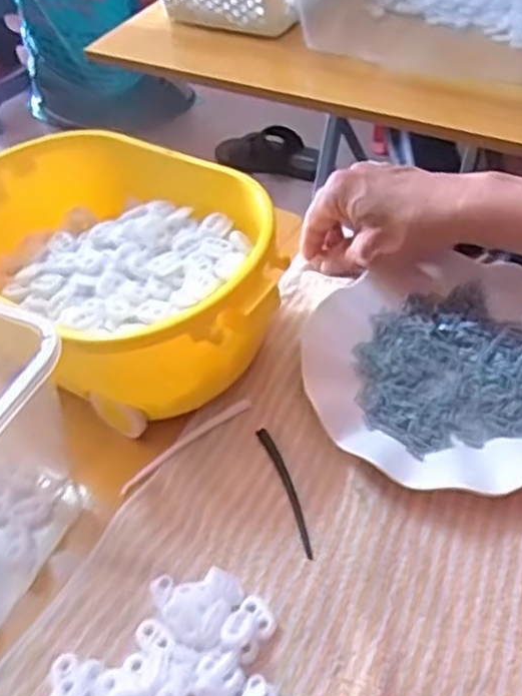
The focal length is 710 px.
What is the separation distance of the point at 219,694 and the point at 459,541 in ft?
0.47

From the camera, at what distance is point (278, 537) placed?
16.02 inches

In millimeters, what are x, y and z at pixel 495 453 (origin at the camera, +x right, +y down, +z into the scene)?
(137, 61, 417)

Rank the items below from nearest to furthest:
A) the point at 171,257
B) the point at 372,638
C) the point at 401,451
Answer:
the point at 372,638 → the point at 401,451 → the point at 171,257

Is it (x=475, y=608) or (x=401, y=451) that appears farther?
(x=401, y=451)

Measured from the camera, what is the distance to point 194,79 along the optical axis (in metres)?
0.78

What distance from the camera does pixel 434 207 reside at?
44.1cm

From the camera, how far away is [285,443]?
443mm

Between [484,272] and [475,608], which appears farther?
[484,272]

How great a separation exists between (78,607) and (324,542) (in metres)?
0.14

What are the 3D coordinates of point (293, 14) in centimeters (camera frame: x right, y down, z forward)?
(3.6, -38.2, 78.5)

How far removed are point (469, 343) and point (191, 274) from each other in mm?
188

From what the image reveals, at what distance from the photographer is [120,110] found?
1.55m

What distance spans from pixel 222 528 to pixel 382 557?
3.53 inches

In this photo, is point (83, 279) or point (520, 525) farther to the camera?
point (83, 279)

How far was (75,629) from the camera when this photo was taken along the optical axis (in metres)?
0.39

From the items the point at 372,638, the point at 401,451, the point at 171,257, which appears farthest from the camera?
the point at 171,257

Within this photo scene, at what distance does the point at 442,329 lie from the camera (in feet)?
1.56

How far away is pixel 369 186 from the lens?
0.46m

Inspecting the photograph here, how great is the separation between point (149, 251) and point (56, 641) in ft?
0.77

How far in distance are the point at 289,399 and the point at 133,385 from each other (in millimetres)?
98

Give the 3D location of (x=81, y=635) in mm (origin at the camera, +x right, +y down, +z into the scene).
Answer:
(-92, 147, 387)

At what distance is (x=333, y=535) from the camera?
15.93 inches
